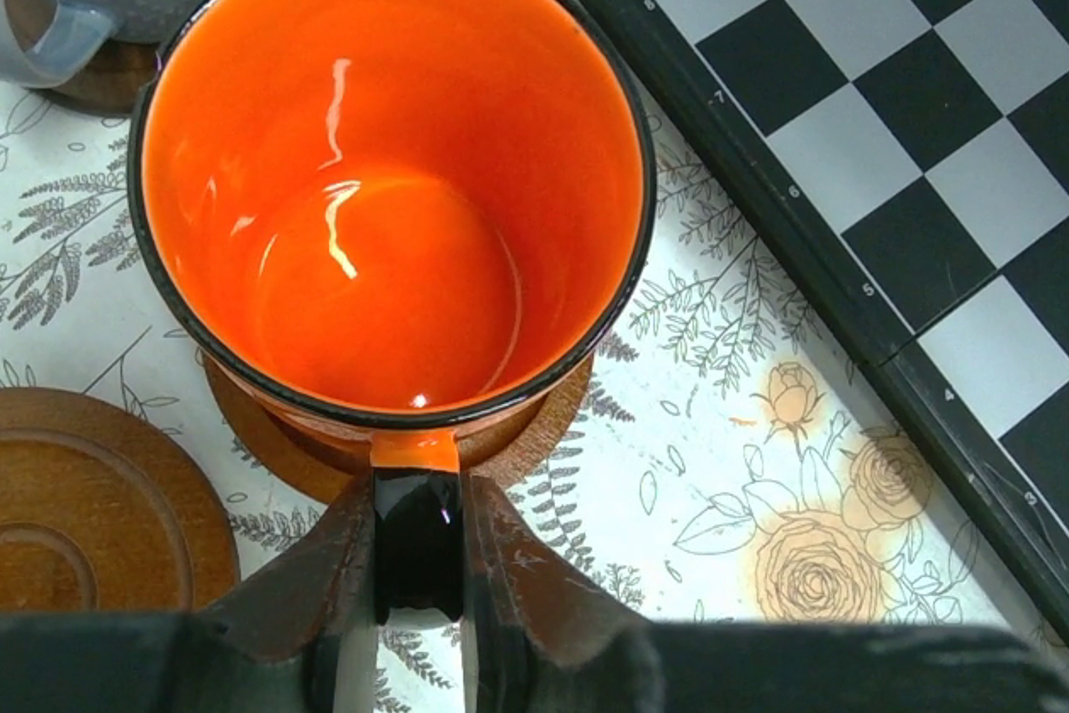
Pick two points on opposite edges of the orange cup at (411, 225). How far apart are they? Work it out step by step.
Actual span ≈ 8.3 cm
Edges: (160, 60), (594, 345)
Span in pixels = √((594 - 160)² + (345 - 60)²) = 519 px
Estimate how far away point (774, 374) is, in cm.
22.3
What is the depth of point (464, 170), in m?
0.164
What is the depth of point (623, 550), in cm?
20.9
